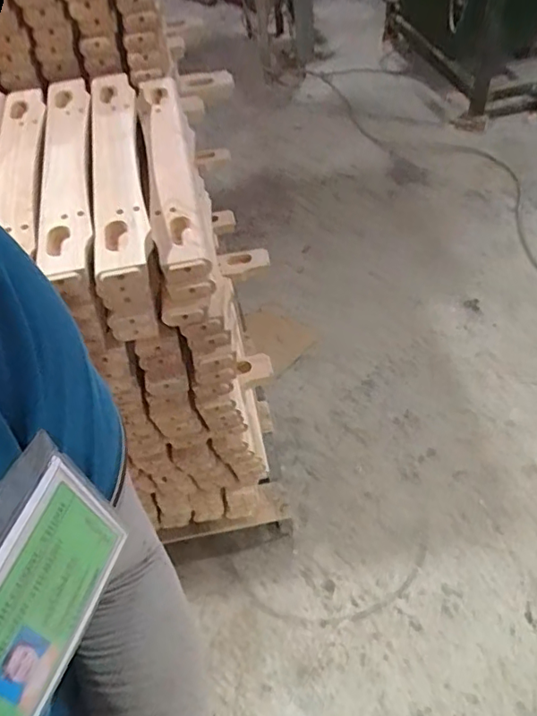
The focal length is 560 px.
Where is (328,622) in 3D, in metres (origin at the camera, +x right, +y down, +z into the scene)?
(0.132, 0.579, 1.227)

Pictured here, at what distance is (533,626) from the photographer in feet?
3.882

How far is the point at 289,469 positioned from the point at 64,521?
127.8cm

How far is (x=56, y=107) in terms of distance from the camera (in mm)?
1026

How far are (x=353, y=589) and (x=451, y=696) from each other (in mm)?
273

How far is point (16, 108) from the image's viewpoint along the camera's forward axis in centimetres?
103.6

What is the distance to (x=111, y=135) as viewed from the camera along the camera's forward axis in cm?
92.7

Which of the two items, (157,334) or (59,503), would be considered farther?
(157,334)

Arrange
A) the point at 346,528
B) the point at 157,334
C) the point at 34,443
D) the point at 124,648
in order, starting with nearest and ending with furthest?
the point at 34,443 → the point at 124,648 → the point at 157,334 → the point at 346,528

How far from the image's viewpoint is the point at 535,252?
6.337 ft

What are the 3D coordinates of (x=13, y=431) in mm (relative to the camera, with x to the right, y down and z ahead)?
(-96, 28, 210)

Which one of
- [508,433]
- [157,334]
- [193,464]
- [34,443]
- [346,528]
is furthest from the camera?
[508,433]

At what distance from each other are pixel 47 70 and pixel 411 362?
1.190 metres

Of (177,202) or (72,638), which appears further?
(177,202)

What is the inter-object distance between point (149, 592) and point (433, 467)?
3.903 feet

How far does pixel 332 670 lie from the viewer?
115.3 cm

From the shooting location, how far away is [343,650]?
118.3 cm

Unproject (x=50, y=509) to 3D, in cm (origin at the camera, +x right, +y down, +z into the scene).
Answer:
(-8.8, 6.1, 22.7)

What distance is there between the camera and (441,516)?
1350 mm

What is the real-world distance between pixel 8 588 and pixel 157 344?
0.629m

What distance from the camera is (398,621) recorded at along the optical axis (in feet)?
3.992

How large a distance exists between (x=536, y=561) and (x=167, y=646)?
119.6cm

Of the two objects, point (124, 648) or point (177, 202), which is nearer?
point (124, 648)
